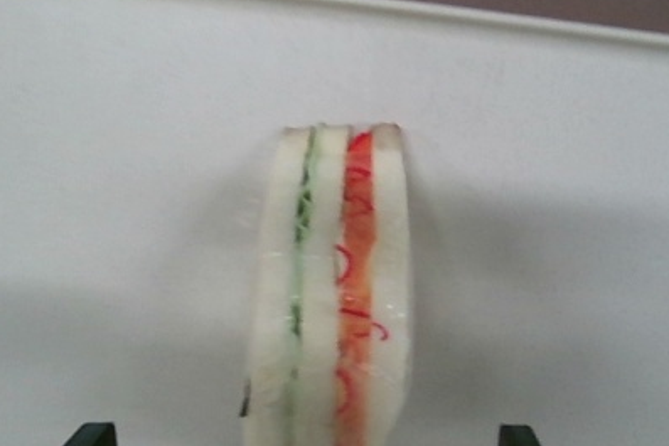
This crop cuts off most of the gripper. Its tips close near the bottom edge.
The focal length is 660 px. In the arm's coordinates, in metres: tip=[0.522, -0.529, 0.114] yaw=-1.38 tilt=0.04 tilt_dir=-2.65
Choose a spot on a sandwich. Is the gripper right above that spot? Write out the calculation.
Sandwich: at (327, 320)
Where the gripper would land: (320, 368)
Error right in the picture: about 0.003 m
Error up in the picture: about 0.014 m
Picture right, in the arm's axes = (cos(yaw), sin(yaw)) = (cos(-1.38), sin(-1.38)) = (0.190, -0.982)
Picture up, in the arm's axes = (-sin(yaw), cos(yaw)) = (0.982, 0.190)
Move = error right * picture right + error up * picture up = 0.003 * (0.190, -0.982) + 0.014 * (0.982, 0.190) = (0.014, 0.000) m
Goal = tip + move = (0.522, -0.529) + (0.014, 0.000) = (0.536, -0.529) m
Length of the move = sqrt(0.014^2 + 0.000^2) = 0.014 m
Lined up (within 0.02 m)? 0.014 < 0.02, so yes
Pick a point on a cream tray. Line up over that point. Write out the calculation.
Cream tray: at (71, 150)
Where the gripper would land: (320, 368)
Error right in the picture: about -0.098 m
Error up in the picture: about 0.063 m
Picture right, in the arm's axes = (cos(yaw), sin(yaw)) = (cos(-1.38), sin(-1.38)) = (0.190, -0.982)
Picture up, in the arm's axes = (-sin(yaw), cos(yaw)) = (0.982, 0.190)
Move = error right * picture right + error up * picture up = -0.098 * (0.190, -0.982) + 0.063 * (0.982, 0.190) = (0.043, 0.108) m
Goal = tip + move = (0.522, -0.529) + (0.043, 0.108) = (0.565, -0.421) m
Length of the move = sqrt(0.043^2 + 0.108^2) = 0.116 m
Lined up before moving (within 0.02 m)? 0.116 >= 0.02, so no
